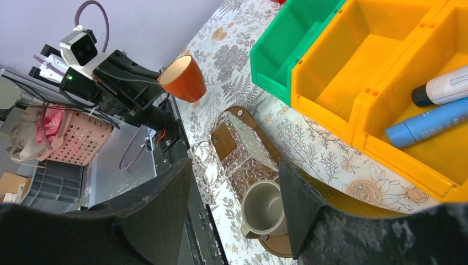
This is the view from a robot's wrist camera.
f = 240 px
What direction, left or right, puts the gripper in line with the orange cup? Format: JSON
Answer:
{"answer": "left"}
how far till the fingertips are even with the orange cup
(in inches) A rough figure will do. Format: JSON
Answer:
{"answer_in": 8}
